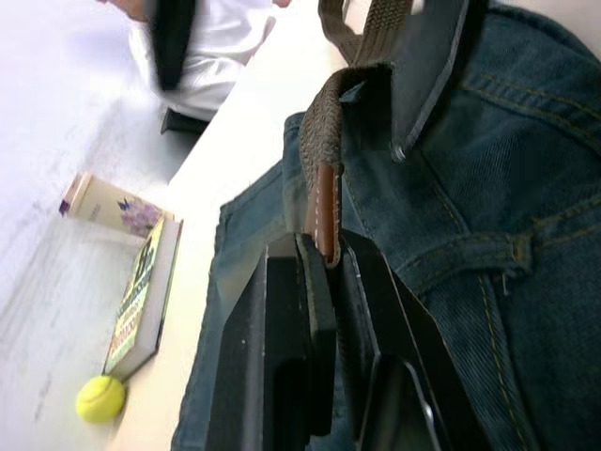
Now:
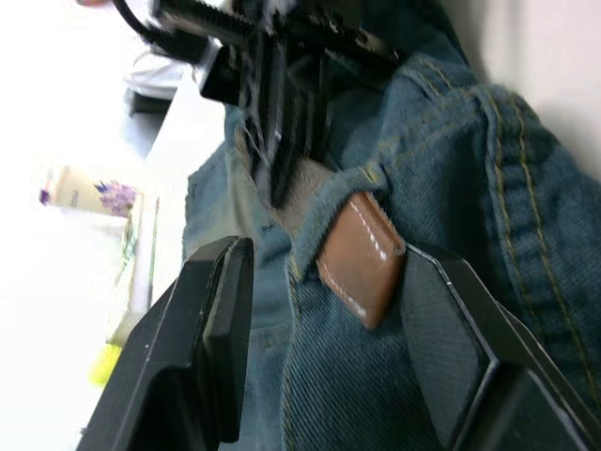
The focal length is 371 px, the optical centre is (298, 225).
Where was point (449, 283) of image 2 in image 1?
on the gripper
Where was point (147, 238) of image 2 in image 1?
[165, 266]
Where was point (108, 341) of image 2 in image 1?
[105, 373]
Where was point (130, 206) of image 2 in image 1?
[150, 227]
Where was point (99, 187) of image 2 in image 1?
[121, 204]
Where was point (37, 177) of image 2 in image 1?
[59, 185]
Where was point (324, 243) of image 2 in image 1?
moved
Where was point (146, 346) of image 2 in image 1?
on the gripper
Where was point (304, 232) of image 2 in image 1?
moved
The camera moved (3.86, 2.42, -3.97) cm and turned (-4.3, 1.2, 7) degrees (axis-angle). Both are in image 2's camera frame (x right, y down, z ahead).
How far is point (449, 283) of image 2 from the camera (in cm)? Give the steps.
Same point in image 1: it moves with the camera, so can't triangulate
Depth: about 6.9 cm
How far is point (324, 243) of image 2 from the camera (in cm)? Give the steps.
Same point in image 1: it moved, so can't triangulate
Depth: about 11.5 cm
